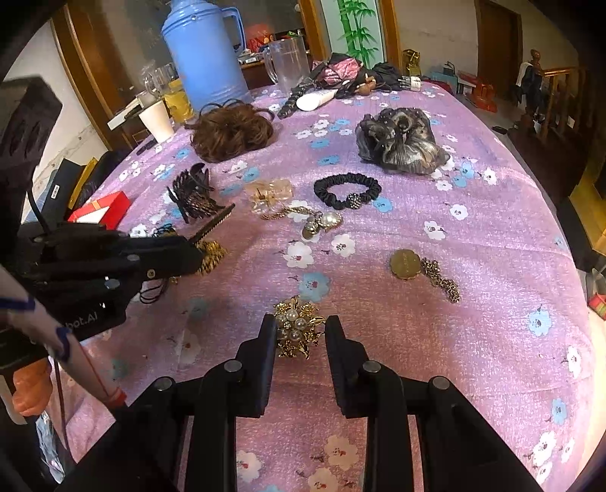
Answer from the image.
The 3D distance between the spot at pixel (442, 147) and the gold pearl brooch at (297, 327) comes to 0.279 m.
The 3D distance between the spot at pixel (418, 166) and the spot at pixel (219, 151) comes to 0.244 m.
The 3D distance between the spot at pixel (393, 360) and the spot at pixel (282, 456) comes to 0.086 m.
